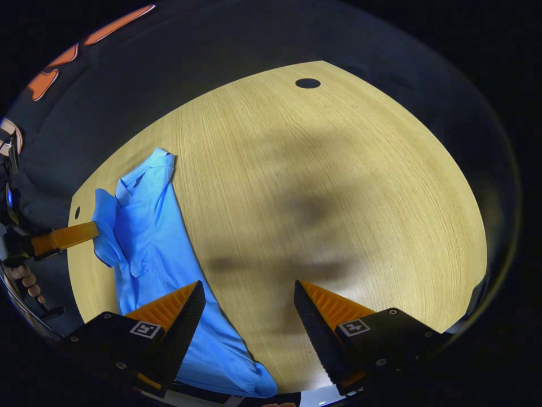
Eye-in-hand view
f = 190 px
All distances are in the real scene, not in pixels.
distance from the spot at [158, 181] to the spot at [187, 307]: 25.2 centimetres
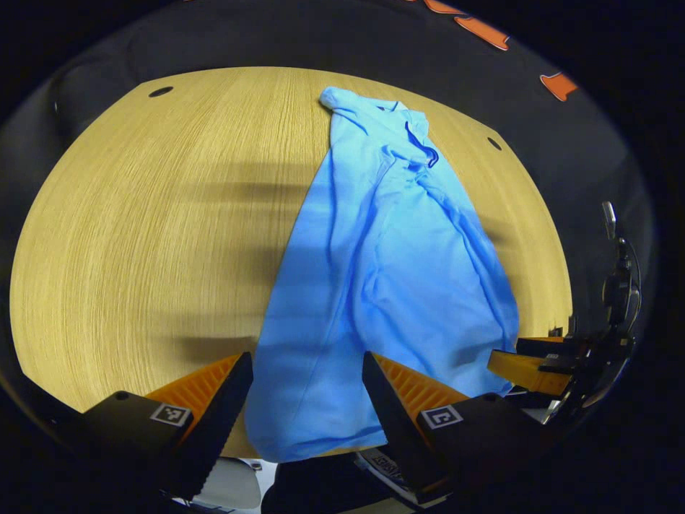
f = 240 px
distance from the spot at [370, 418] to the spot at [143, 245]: 28.5 centimetres
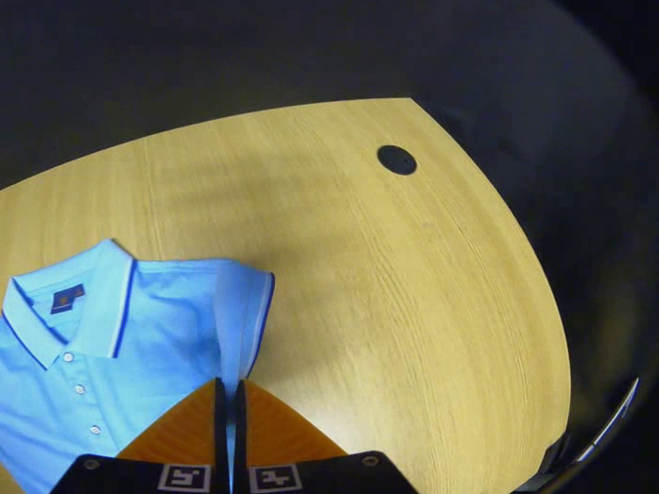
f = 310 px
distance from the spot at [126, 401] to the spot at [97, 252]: 16.8 centimetres
